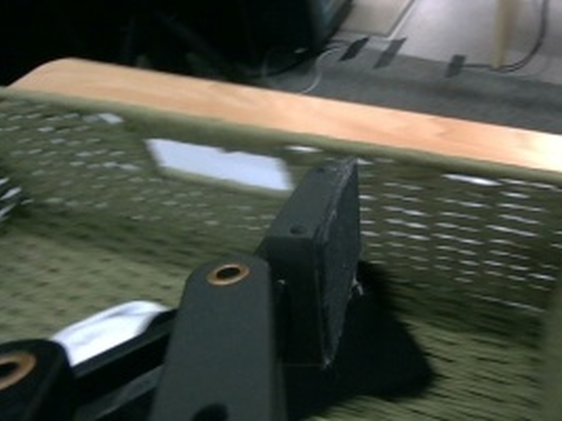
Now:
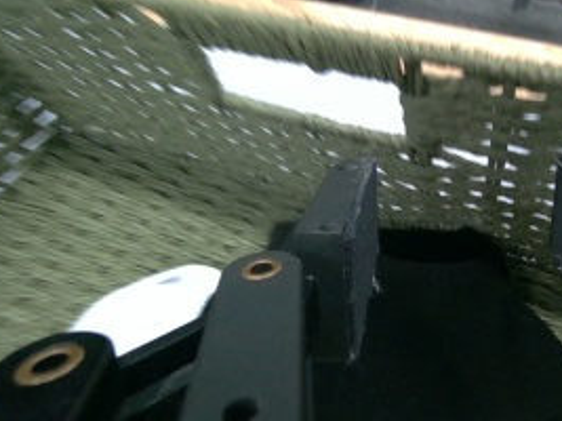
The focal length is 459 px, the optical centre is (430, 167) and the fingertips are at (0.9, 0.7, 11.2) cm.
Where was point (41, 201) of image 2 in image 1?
[3, 262]
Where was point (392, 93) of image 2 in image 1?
[283, 165]
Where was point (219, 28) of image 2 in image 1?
[160, 125]
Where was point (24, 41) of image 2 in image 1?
out of view
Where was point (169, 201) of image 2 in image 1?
[116, 254]
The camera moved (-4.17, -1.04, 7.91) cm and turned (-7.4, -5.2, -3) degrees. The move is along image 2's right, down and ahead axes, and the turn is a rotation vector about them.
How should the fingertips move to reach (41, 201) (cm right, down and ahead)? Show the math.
Match in image 1: (3, 262)
Lens distortion: small
Corrected for the turn = (3, 262) rotated by (7.4, 5.2, 3) degrees = (78, 177)
Parallax in x = 78 − 41 = 37 px
Pixels from centre = 78 − 430 = -352 px
Depth = (focal length × move right − pixels from centre × move ahead) ÷ parallax = (459 × (-4.17) − (-352) × 7.91) ÷ 37 = (-1914.03 − (-2784.32)) ÷ 37 = 870.29 ÷ 37 = 23.5 cm
Right of the camera ≈ -20.2 cm
Down from the camera ≈ 1.7 cm
Offset = (right, down, depth) − fingertips = (-20.2, 1.7, 23.5) − (0.9, 0.7, 11.2) = (-21.1, 1.0, 12.3) cm
Between the fingers? no
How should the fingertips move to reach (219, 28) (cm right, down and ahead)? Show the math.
Match in image 1: (160, 125)
Lens distortion: small
Corrected for the turn = (160, 125) rotated by (7.4, 5.2, 3) degrees = (212, 55)
Parallax in y = 55 − 28 = 27 px
Pixels from centre = 55 − 167 = -112 px
Depth = (focal length × move down − pixels from centre × move ahead) ÷ parallax = (459 × (-1.04) − (-112) × 7.91) ÷ 27 = (-477.36 − (-885.92)) ÷ 27 = 408.56 ÷ 27 = 15.1 cm
Right of the camera = (x − centre x) × depth ÷ focal length = (219 − 430) × 15.1 ÷ 459 = -6.9 cm
Down from the camera = (y − centre y) × depth ÷ focal length = (28 − 167) × 15.1 ÷ 459 = -4.6 cm
Offset = (right, down, depth) − fingertips = (-6.9, -4.6, 15.1) − (0.9, 0.7, 11.2) = (-7.8, -5.3, 3.9) cm
Between the fingers? no
